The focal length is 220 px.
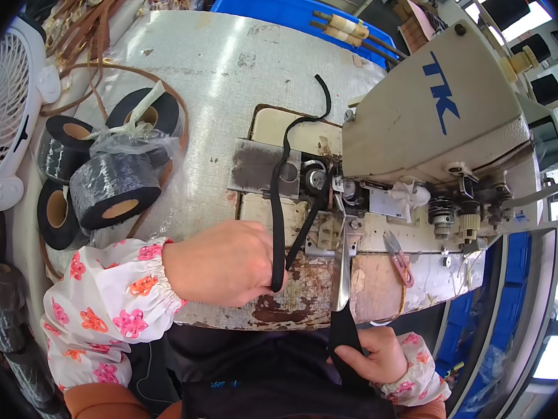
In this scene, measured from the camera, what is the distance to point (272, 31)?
28.3 cm

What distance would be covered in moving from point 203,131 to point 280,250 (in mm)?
168

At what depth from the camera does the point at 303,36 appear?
301 millimetres

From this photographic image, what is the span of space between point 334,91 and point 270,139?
15.0 centimetres

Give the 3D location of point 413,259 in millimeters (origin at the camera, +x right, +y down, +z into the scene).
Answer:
(233, 88, 311)

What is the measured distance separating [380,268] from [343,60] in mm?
373

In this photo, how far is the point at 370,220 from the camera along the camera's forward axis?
28.6 centimetres

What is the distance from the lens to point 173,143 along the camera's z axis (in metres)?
0.121

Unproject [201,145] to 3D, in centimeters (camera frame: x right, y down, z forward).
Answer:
(-9.1, -7.5, 23.3)

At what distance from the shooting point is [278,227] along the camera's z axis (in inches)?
7.18

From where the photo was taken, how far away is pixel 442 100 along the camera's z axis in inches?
3.40

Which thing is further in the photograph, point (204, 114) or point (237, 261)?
point (204, 114)

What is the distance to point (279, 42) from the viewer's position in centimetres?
28.4

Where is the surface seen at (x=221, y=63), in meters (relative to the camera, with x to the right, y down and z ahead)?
(-0.085, -0.211, 0.251)

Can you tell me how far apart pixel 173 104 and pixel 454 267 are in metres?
0.597

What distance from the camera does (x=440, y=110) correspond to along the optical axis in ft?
0.293

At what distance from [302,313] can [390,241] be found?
166mm

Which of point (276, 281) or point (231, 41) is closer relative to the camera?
point (276, 281)

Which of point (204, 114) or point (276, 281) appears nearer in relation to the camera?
point (276, 281)

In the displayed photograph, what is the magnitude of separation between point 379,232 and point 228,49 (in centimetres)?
36.1

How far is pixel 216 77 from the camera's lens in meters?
0.245
